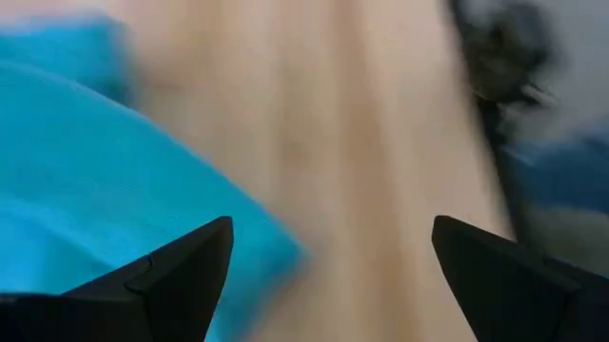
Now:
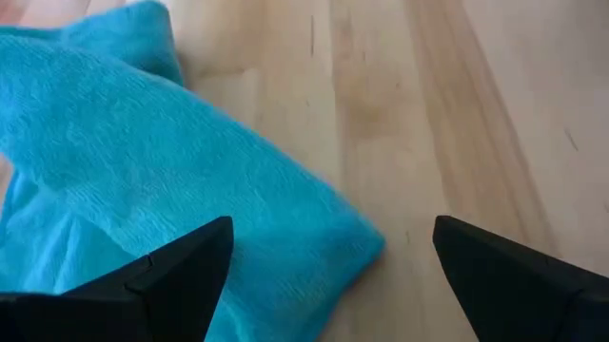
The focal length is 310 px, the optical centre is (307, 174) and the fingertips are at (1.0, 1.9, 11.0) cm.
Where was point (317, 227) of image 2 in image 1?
[260, 242]
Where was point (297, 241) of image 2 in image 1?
[246, 257]
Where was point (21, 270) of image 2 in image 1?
out of view
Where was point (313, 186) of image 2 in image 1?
[256, 207]
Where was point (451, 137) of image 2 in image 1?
[355, 177]
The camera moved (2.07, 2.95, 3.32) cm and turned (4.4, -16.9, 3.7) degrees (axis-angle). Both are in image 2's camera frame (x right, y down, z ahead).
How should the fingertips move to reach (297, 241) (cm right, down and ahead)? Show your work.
Match in image 1: (246, 257)
Lens distortion: small
With the camera's turn undone = (246, 257) rotated by (-4.4, 16.9, -3.7) degrees = (344, 283)
Parallax in x = 344 - 297 = 47 px
Pixels from centre = 344 - 307 = 37 px
Depth = (focal length * move right - pixels from centre * move ahead) / parallax = (310 * 2.07 - 37 * 3.32) / 47 = (641.7 - 122.84) / 47 = 518.86 / 47 = 11.0 cm
Right of the camera = (x - centre x) * depth / focal length = (297 - 307) * 11.0 / 310 = -0.4 cm
Down from the camera = (y - centre y) * depth / focal length = (241 - 174) * 11.0 / 310 = 2.4 cm
Offset = (right, down, depth) - fingertips = (-0.4, 2.4, 11.0) - (1.0, 1.9, 11.0) = (-1.4, 0.5, 0.0) cm
Between the fingers? yes
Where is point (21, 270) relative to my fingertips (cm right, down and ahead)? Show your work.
Match in image 1: out of view, so can't triangulate
Depth by eye: about 16.8 cm
Right of the camera: about -15.7 cm
Down from the camera: about 5.3 cm
Offset = (right, down, depth) - fingertips = (-15.7, 5.3, 16.8) - (1.0, 1.9, 11.0) = (-16.7, 3.4, 5.8) cm
Between the fingers? no
